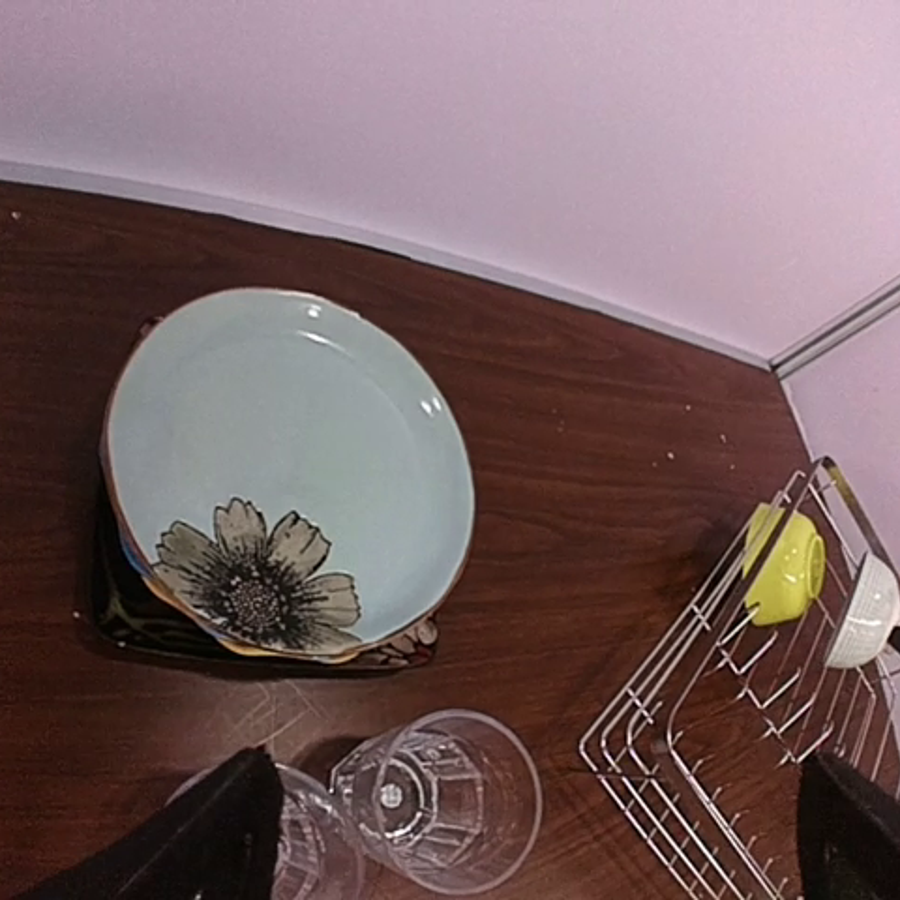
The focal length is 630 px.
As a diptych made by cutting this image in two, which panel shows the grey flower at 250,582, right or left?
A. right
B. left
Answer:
B
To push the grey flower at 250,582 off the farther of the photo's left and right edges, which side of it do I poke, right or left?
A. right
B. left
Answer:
B
